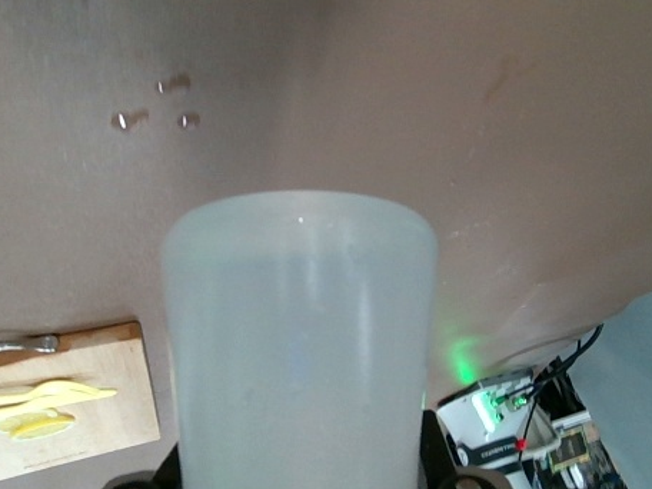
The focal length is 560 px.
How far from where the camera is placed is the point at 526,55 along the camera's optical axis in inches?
12.91

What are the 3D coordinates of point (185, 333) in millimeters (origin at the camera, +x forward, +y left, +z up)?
(125, 31, -20)

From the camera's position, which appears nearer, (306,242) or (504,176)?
(306,242)

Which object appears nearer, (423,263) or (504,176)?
(423,263)

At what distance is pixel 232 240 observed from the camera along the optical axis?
117 mm

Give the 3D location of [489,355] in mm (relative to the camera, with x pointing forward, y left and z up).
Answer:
(998, -298, -202)

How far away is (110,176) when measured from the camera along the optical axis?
318 mm

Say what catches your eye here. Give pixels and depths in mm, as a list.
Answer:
- bottle [299,359]: 112 mm

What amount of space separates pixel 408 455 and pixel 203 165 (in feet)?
0.80

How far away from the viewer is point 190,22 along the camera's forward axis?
0.25 m

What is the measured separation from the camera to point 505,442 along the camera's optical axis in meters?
1.16

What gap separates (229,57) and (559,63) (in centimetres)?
21.2

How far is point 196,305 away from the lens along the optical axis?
12.2 centimetres

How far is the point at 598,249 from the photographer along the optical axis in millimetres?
678

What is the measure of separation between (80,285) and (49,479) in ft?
1.82

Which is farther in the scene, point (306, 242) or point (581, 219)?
point (581, 219)

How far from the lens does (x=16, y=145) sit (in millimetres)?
278

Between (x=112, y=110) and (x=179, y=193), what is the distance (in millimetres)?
80
